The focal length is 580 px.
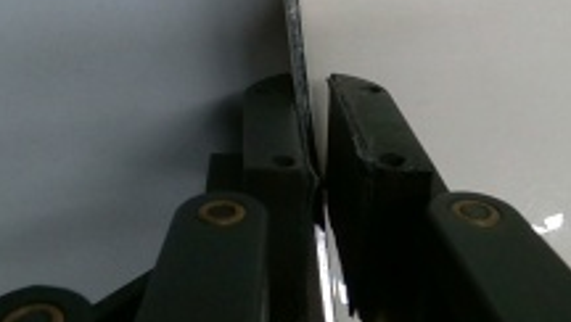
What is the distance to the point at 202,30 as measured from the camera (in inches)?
4.02

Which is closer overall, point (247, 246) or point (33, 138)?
point (247, 246)

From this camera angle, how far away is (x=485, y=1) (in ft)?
0.341

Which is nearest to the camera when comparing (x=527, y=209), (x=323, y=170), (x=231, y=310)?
(x=231, y=310)

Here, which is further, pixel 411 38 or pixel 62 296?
pixel 411 38

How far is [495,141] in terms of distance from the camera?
0.378ft

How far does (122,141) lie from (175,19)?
24mm

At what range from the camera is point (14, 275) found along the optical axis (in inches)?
4.00

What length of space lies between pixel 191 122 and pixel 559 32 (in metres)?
0.073

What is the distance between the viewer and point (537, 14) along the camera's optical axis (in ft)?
0.357

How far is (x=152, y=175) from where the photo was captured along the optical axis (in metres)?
0.105

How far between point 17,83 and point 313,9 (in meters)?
0.053

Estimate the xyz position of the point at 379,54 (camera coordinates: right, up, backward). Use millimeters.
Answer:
(16, 19, -101)

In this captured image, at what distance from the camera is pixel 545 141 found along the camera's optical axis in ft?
0.392

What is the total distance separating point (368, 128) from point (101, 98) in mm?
48

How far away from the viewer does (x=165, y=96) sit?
0.337ft

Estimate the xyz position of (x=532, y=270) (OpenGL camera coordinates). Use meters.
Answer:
(0.026, -0.012, -0.063)
